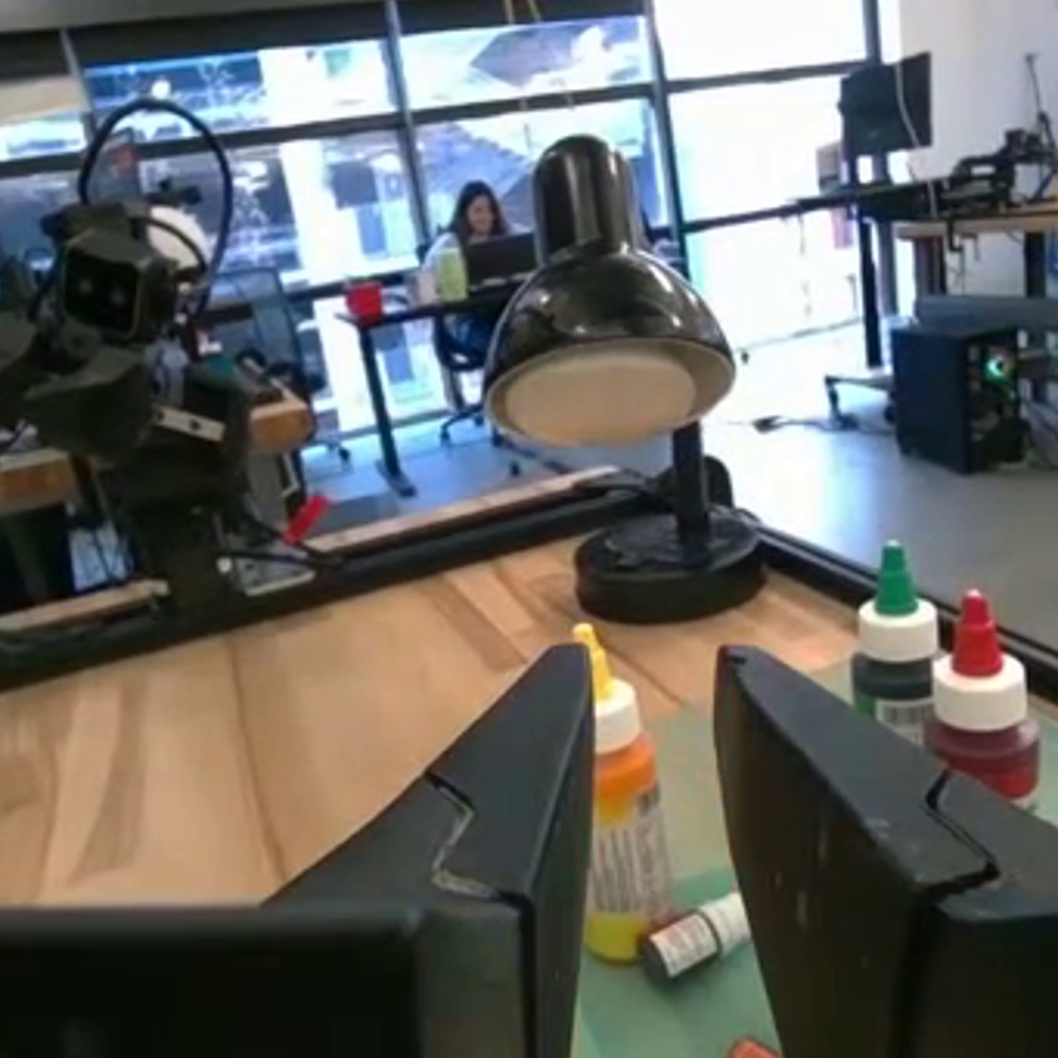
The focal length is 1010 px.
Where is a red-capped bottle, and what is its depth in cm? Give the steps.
Location: (985, 736)
Edge pixels: (935, 696), (1025, 696)
Size in pixels = 1025 - 935 = 90 px
Actual size ~ 2.6 cm
Distance = focal length * actual size / size in pixels = 1010 * 2.6 / 90 = 29.2 cm
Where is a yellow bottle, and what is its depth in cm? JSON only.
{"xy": [631, 854], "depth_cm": 34.0}
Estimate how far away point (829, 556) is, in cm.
65.9
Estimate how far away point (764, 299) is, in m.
4.726
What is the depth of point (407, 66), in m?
4.021
